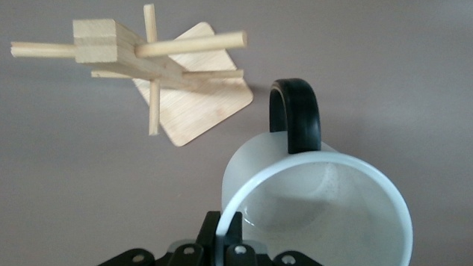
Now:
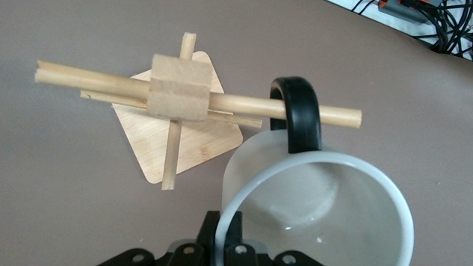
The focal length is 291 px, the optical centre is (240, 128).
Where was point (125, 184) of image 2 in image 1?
[157, 150]
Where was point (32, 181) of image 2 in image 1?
[88, 155]
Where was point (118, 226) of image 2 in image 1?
[157, 185]
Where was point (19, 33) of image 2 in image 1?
[58, 38]
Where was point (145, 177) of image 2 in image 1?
[172, 142]
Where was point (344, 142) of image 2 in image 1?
[358, 86]
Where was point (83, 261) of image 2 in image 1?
[135, 215]
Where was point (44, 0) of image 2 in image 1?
[70, 6]
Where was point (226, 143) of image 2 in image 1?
[238, 102]
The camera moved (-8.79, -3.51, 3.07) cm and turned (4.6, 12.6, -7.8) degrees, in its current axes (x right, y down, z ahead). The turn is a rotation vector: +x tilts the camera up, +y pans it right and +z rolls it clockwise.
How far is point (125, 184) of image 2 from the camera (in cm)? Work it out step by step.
Match in image 1: (157, 150)
Lens distortion: small
With the camera's turn undone = (157, 150) rotated by (-4.6, -12.6, 7.8) degrees = (77, 160)
Parallax in x = 77 − 125 = -48 px
Pixels from centre = 77 − 240 = -163 px
Depth = (focal length × move right − pixels from centre × move ahead) / parallax = (291 × (-8.79) − (-163) × 3.07) / (-48) = (-2557.89 − (-500.41)) / (-48) = -2057.48 / (-48) = 42.9 cm
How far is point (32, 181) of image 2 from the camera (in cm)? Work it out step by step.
Match in image 1: (88, 155)
Lens distortion: small
With the camera's turn undone = (88, 155) rotated by (-4.6, -12.6, 7.8) degrees = (-12, 156)
Parallax in x = -12 − 32 = -44 px
Pixels from centre = -12 − 240 = -252 px
Depth = (focal length × move right − pixels from centre × move ahead) / parallax = (291 × (-8.79) − (-252) × 3.07) / (-44) = (-2557.89 − (-773.64)) / (-44) = -1784.25 / (-44) = 40.6 cm
